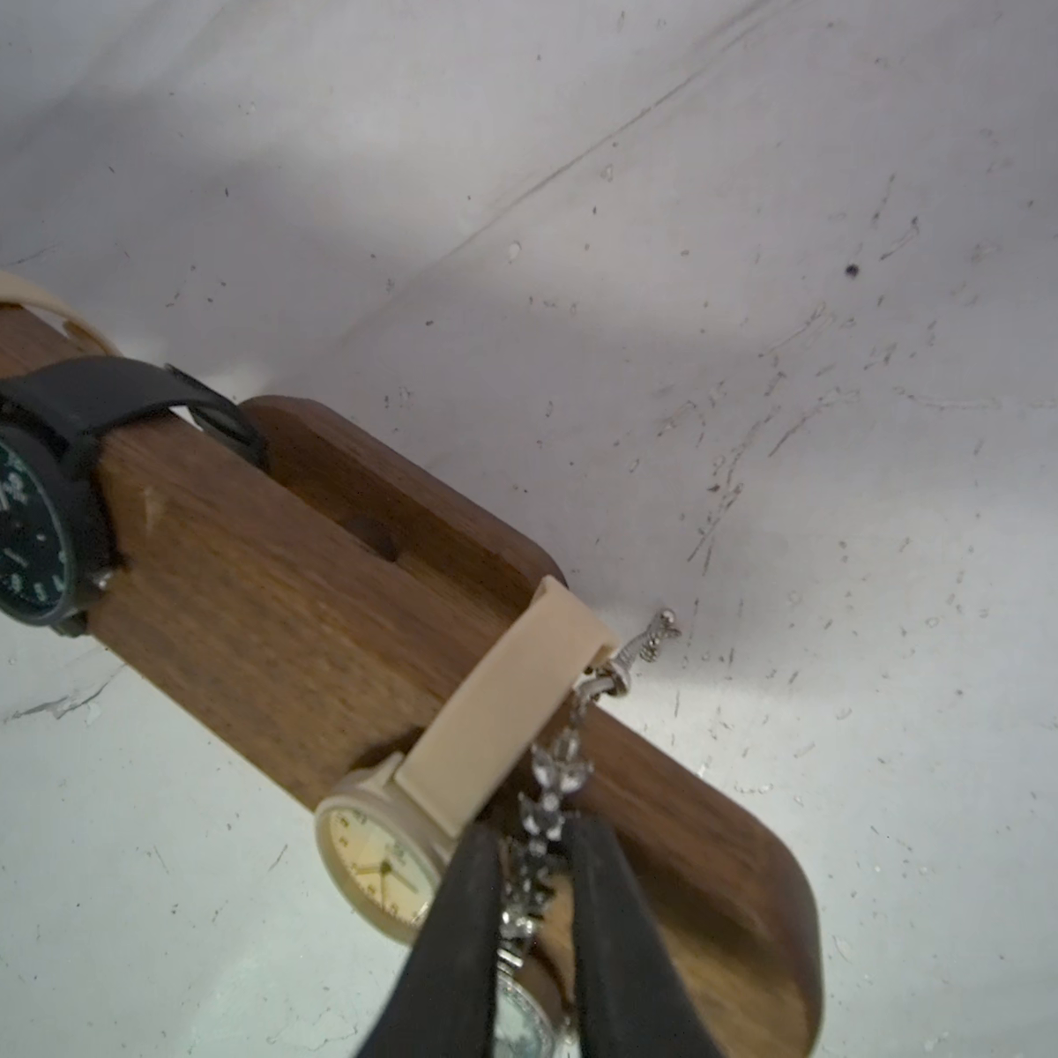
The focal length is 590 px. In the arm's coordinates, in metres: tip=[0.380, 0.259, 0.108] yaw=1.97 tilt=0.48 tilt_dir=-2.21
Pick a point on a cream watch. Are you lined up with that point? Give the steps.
Cream watch: at (395, 813)
Spot straight below the gripper: (533, 855)
Offset right in the image ≈ -0.022 m
Offset up in the image ≈ 0.006 m
Image right, in the arm's axes = (cos(yaw), sin(yaw)) = (cos(1.97), sin(1.97)) = (-0.389, 0.921)
Image up, in the arm's axes = (-sin(yaw), cos(yaw)) = (-0.921, -0.389)
Move = offset right · image right + offset up · image up = -0.022 · (-0.389, 0.921) + 0.006 · (-0.921, -0.389) = (0.003, -0.023) m
Goal = tip + move = (0.380, 0.259) + (0.003, -0.023) = (0.383, 0.236) m
Distance to move = √(0.003² + (-0.023)²) = 0.023 m
Lined up (within 0.02 m)? 0.023 ≥ 0.02, so no
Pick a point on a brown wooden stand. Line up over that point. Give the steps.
Brown wooden stand: at (313, 592)
Spot straight below the gripper: (533, 855)
Offset right in the image ≈ -0.042 m
Offset up in the image ≈ 0.037 m
Image right, in the arm's axes = (cos(yaw), sin(yaw)) = (cos(1.97), sin(1.97)) = (-0.389, 0.921)
Image up, in the arm's axes = (-sin(yaw), cos(yaw)) = (-0.921, -0.389)
Move = offset right · image right + offset up · image up = -0.042 · (-0.389, 0.921) + 0.037 · (-0.921, -0.389) = (-0.018, -0.053) m
Goal = tip + move = (0.380, 0.259) + (-0.018, -0.053) = (0.362, 0.206) m
Distance to move = √((-0.018)² + (-0.053)²) = 0.056 m
Already lined up (within 0.02 m)? 0.056 ≥ 0.02, so no
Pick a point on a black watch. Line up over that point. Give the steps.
Black watch: at (19, 504)
Spot straight below the gripper: (533, 855)
Offset right in the image ≈ -0.100 m
Offset up in the image ≈ 0.052 m
Image right, in the arm's axes = (cos(yaw), sin(yaw)) = (cos(1.97), sin(1.97)) = (-0.389, 0.921)
Image up, in the arm's axes = (-sin(yaw), cos(yaw)) = (-0.921, -0.389)
Move = offset right · image right + offset up · image up = -0.100 · (-0.389, 0.921) + 0.052 · (-0.921, -0.389) = (-0.009, -0.112) m
Goal = tip + move = (0.380, 0.259) + (-0.009, -0.112) = (0.371, 0.147) m
Distance to move = √((-0.009)² + (-0.112)²) = 0.112 m
Already lined up (within 0.02 m)? 0.112 ≥ 0.02, so no
